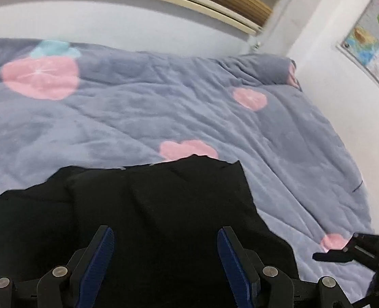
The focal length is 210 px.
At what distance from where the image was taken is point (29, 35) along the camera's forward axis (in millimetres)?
410

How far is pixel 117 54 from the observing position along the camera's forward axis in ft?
1.806

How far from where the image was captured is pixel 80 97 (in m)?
0.432

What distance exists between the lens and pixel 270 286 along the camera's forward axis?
0.210 ft

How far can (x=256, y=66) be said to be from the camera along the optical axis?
780 mm

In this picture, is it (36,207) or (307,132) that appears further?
(307,132)

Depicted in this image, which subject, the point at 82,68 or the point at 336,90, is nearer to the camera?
the point at 82,68

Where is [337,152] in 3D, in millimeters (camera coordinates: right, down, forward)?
(562, -17, 640)

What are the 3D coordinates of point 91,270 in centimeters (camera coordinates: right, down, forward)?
(-4.0, 4.9, 7.0)

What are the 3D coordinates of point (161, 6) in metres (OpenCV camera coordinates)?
(-0.080, -0.505, 0.575)

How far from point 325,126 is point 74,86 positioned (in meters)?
0.854

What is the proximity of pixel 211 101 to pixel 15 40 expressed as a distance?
25.50 inches

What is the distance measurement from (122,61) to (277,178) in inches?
21.99

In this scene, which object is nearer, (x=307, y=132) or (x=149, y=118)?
(x=149, y=118)

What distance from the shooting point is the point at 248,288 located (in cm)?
6.6

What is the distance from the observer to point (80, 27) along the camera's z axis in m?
0.496

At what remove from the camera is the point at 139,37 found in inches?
25.06

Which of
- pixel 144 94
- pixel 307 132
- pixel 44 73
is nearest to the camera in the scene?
pixel 44 73

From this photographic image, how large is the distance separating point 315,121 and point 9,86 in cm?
96.4

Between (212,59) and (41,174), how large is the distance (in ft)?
2.469

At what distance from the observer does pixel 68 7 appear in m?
0.421

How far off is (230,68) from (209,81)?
0.502 feet

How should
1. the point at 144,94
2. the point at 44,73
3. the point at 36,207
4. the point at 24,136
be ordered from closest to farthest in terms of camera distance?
the point at 36,207 < the point at 24,136 < the point at 44,73 < the point at 144,94
